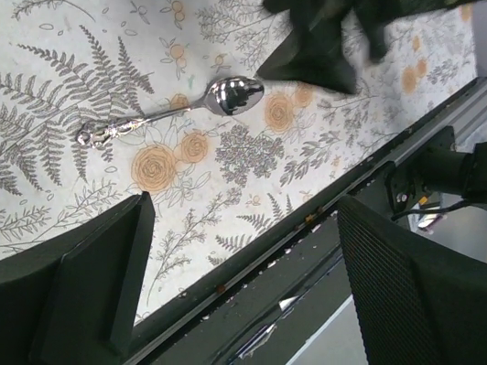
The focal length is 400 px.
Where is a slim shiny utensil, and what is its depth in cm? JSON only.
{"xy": [233, 94], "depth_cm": 34.6}
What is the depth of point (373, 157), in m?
0.525
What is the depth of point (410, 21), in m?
0.555
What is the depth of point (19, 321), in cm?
6.3
